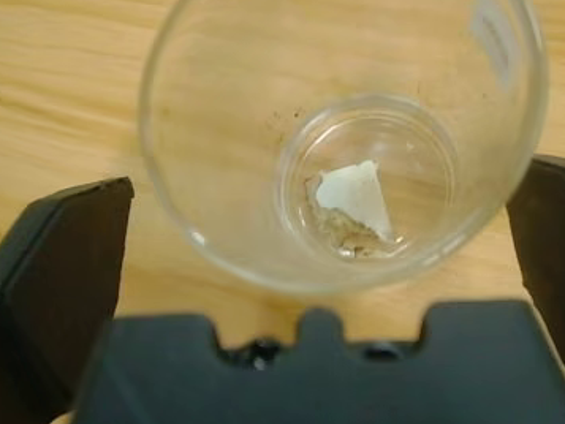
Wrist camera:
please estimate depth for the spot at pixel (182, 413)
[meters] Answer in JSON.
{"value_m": 0.050}

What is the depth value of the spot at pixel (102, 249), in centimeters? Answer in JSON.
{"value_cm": 10.8}

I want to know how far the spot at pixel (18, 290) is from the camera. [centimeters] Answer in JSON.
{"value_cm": 7.9}

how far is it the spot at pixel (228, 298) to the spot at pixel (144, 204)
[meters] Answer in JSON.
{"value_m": 0.051}

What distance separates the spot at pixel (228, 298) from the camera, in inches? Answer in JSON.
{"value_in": 6.6}

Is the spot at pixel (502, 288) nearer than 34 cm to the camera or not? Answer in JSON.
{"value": true}

